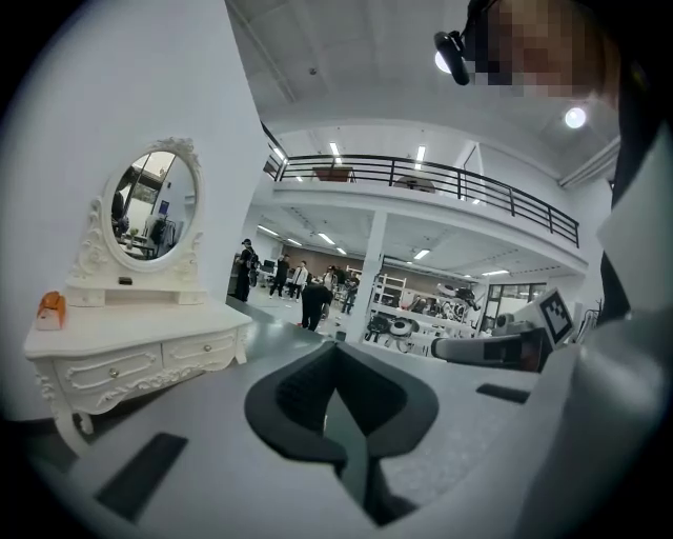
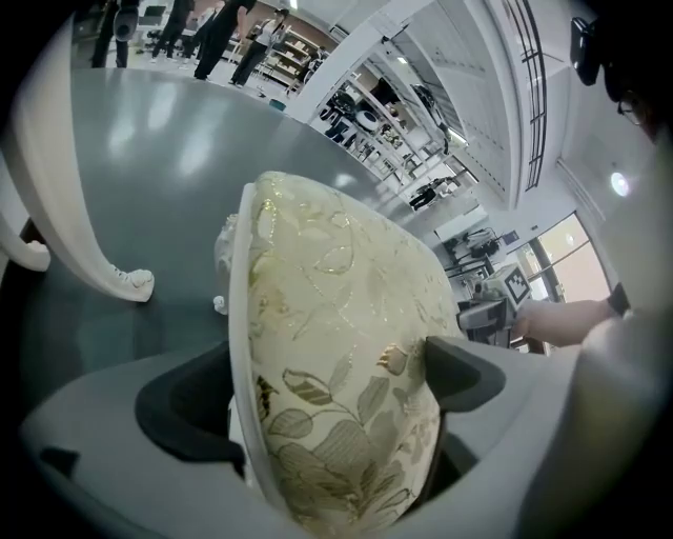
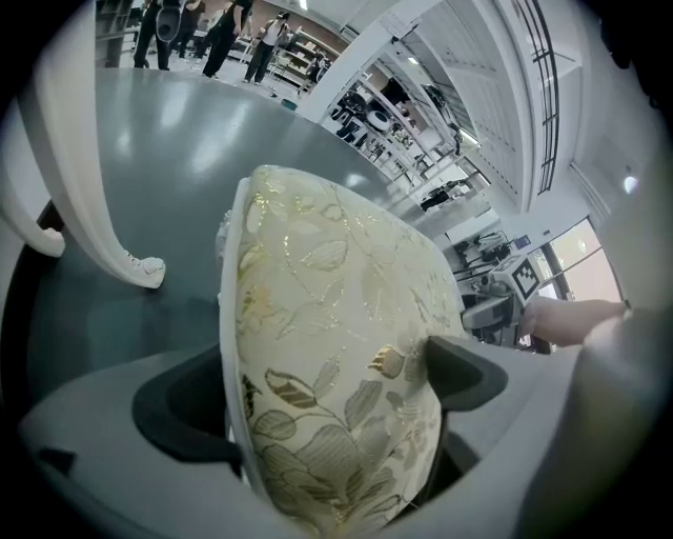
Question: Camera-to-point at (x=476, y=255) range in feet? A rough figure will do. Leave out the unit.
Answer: 13

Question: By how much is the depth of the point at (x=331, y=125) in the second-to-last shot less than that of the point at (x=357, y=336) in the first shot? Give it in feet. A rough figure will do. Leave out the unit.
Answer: 4

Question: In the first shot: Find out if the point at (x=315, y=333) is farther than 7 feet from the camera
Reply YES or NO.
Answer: YES

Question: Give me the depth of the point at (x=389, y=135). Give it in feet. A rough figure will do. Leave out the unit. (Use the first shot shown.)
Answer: 12

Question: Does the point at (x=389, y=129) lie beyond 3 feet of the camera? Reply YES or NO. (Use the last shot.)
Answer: YES

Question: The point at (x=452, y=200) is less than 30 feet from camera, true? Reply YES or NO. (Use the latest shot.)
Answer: YES

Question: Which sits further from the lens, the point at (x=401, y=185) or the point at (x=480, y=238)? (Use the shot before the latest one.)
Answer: point at (x=480, y=238)

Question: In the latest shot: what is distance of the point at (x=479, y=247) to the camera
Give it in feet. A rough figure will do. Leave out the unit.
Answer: 13

